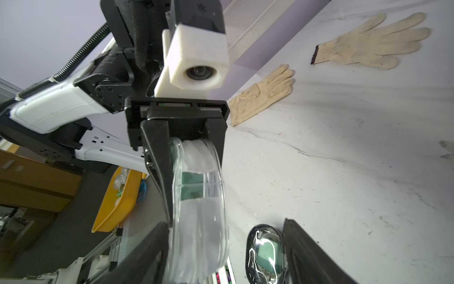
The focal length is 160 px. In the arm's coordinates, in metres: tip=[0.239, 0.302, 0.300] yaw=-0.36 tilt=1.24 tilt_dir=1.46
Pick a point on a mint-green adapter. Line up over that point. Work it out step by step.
Mint-green adapter: at (192, 182)
Going straight down, the gripper lands at: (319, 264)
Error right in the image ≈ -0.022 m
Error up in the image ≈ 0.029 m
Image right, in the arm's axes = (cos(yaw), sin(yaw)) = (cos(-0.36), sin(-0.36)) = (0.936, -0.352)
Image up, in the arm's axes = (-sin(yaw), cos(yaw)) = (0.352, 0.936)
Move = error right · image right + error up · image up = -0.022 · (0.936, -0.352) + 0.029 · (0.352, 0.936) = (-0.010, 0.035) m
Goal = tip + move = (0.239, 0.302) + (-0.010, 0.035) = (0.229, 0.337) m
Length of the move = √((-0.010)² + 0.035²) = 0.036 m
Lined up already (within 0.02 m)? 0.036 ≥ 0.02, so no
